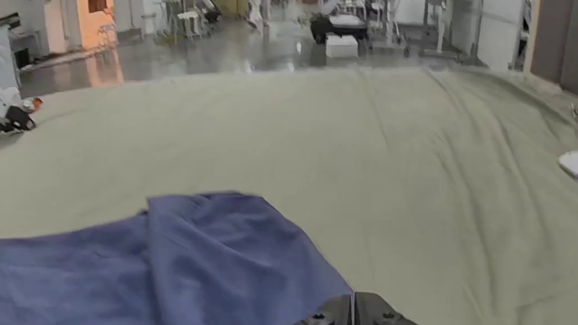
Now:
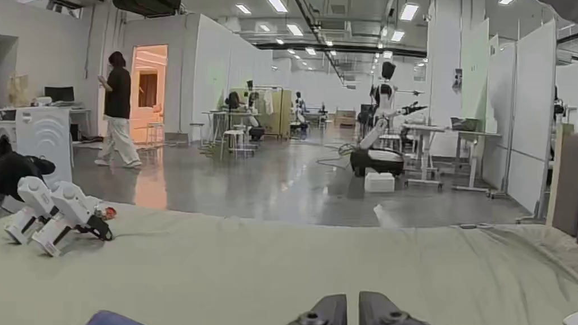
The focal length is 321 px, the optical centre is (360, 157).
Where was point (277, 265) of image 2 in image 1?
[201, 111]
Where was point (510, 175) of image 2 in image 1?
[480, 41]
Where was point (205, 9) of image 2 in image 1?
out of view
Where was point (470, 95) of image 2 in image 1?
out of view
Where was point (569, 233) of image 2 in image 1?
[551, 79]
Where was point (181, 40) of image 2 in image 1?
out of view
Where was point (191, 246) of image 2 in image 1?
[112, 111]
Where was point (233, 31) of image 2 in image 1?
out of view
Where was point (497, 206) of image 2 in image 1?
[467, 72]
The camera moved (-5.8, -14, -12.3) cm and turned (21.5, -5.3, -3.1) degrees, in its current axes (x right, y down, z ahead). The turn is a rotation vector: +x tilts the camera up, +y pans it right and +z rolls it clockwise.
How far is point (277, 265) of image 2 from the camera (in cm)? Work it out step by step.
Match in image 1: (201, 111)
Lens distortion: too large to triangulate
Estimated depth: about 72.3 cm
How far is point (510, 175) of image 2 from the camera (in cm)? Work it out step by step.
Match in image 1: (480, 41)
Lens distortion: too large to triangulate
Estimated depth: about 328.6 cm
